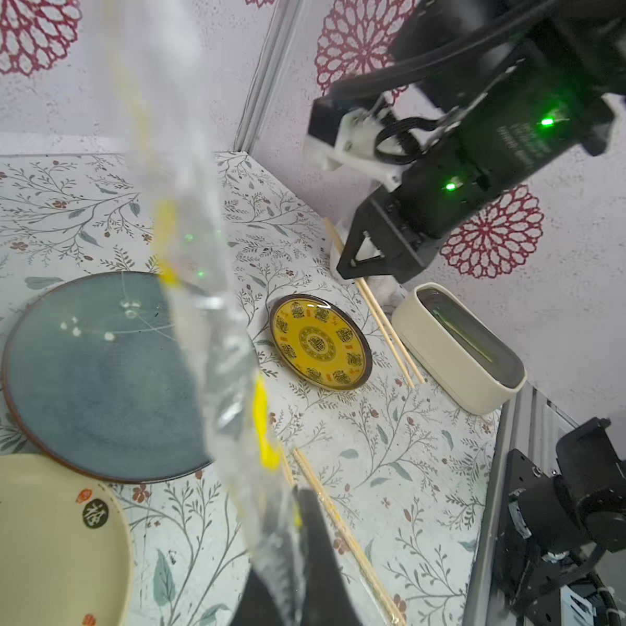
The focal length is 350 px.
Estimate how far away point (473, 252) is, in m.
0.656
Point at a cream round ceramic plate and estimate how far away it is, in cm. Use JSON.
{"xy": [0, 544], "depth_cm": 21.0}
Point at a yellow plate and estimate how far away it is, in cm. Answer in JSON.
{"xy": [320, 340], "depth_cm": 47.4}
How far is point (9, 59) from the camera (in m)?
0.428
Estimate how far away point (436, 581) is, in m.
0.327
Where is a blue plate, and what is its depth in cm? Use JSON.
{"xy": [97, 381], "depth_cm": 29.3}
